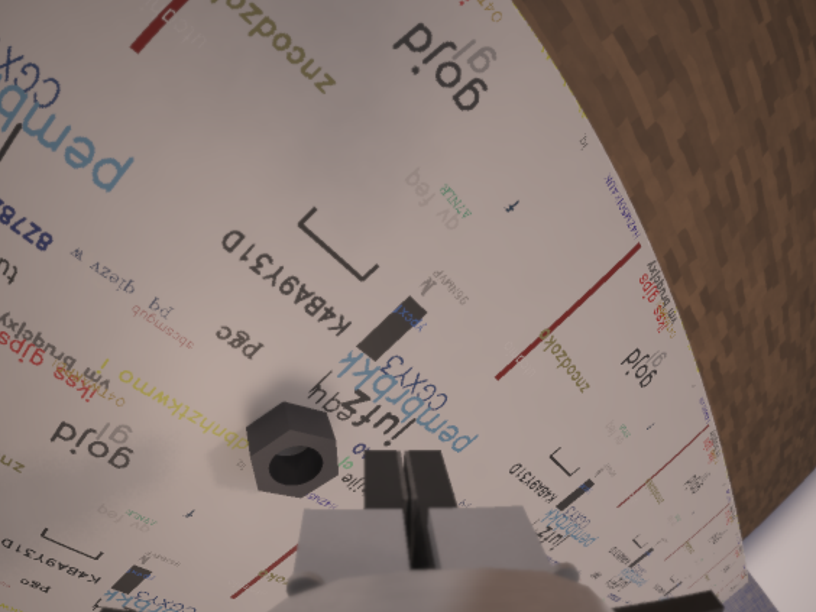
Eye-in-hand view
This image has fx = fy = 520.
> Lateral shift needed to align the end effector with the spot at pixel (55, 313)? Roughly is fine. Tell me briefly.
For the spot at pixel (55, 313): 4 inches to the left.
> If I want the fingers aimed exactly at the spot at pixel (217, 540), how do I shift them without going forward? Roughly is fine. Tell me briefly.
Just 3 inches to the left and 3 inches down.
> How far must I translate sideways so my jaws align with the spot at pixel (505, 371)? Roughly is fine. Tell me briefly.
Probably 2 inches to the right.
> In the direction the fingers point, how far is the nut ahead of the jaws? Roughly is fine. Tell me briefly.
Around 3 inches to go.
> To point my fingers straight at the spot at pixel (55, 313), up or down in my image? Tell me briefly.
Needs to go up.
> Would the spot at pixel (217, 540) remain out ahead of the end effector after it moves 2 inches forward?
yes
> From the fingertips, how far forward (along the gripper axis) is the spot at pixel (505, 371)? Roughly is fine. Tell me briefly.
4 inches from the fingertips.
